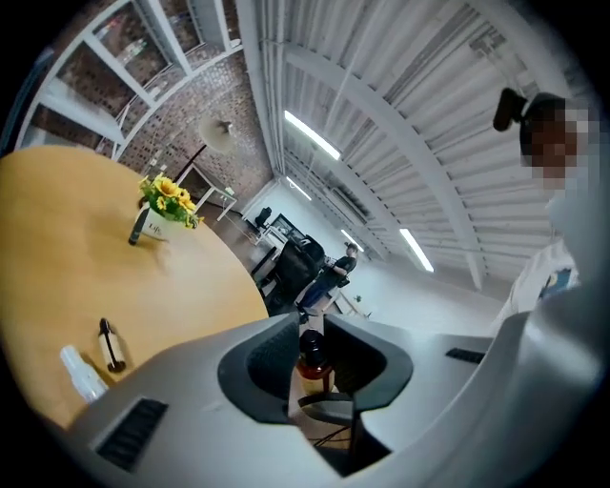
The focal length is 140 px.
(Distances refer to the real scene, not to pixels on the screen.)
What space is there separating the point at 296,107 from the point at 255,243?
3807 mm

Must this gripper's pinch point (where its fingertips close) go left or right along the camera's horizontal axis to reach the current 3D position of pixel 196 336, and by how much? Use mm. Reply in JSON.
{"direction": "left", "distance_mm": 258}

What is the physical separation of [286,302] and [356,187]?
9.251 feet

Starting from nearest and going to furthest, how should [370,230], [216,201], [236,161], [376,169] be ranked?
[376,169] < [236,161] < [216,201] < [370,230]

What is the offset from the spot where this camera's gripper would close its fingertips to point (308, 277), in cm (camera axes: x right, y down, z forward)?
(-0.7, 24.2, 99.3)

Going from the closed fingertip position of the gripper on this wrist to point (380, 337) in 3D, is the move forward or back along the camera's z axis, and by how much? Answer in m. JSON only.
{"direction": "back", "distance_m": 0.046}

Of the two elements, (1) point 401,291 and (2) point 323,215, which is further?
(2) point 323,215

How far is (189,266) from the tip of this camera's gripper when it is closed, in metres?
0.497

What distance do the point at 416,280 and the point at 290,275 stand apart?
3.923 m

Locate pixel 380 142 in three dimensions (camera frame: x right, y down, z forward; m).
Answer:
(1.120, -1.511, 1.828)

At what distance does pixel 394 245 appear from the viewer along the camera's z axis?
169.64 inches

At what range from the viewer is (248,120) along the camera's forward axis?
2391mm

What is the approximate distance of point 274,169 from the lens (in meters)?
5.313

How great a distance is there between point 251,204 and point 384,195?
468.3 centimetres

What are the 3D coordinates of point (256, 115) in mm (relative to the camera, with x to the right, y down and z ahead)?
(-1115, -2710, 2445)

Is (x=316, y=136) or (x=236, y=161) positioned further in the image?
(x=236, y=161)

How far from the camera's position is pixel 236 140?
2.642 meters

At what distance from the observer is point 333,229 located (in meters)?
5.336

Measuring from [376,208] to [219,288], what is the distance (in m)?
3.315

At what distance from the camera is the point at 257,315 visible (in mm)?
492

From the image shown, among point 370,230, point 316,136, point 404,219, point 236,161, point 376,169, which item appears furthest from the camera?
point 370,230

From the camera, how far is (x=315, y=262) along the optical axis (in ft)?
3.633

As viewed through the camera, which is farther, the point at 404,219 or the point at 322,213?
the point at 322,213

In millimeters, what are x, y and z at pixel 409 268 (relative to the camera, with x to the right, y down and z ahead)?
(3089, 862, 3824)

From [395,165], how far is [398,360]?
8.838 feet

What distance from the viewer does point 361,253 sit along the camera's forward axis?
218.47 inches

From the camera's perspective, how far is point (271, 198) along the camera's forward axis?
17.459 ft
